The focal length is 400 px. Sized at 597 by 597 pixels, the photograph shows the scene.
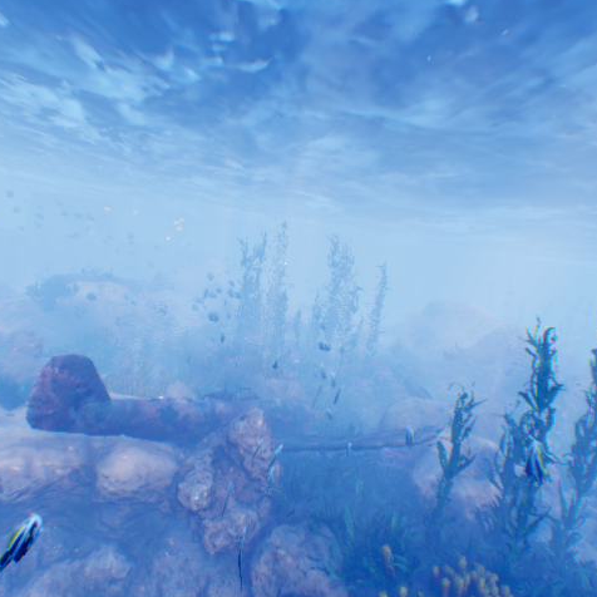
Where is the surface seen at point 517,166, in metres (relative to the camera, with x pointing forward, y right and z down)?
(21.15, 10.55, -6.35)

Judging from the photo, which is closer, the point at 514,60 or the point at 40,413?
the point at 40,413

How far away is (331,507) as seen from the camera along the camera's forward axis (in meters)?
9.92

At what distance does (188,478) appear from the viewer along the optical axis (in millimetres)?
9279

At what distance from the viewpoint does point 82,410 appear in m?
9.39

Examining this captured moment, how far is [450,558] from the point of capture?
8.57m

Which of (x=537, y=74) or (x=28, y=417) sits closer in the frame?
(x=28, y=417)

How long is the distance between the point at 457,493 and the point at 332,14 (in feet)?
42.4

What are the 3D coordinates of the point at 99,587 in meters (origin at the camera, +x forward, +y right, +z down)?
(9.33, -5.08, 7.38)

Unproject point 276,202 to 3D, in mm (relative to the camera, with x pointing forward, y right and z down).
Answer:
(43084, -2538, -9945)

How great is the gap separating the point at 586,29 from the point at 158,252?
1906 inches

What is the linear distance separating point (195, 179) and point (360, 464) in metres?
30.1

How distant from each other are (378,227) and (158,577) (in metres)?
48.3

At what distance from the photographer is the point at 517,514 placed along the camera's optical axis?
7.92 m

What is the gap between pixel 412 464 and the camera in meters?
13.1

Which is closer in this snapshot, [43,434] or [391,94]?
[43,434]

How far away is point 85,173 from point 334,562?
142 feet

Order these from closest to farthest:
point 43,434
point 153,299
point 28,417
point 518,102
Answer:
point 28,417, point 43,434, point 518,102, point 153,299

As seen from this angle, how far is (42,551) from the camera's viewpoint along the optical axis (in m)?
10.0

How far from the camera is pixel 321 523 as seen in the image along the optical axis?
983 cm

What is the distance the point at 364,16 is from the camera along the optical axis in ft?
35.0

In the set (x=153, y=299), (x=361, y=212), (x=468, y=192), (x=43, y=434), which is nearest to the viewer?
(x=43, y=434)

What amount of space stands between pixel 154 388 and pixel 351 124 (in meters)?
14.1
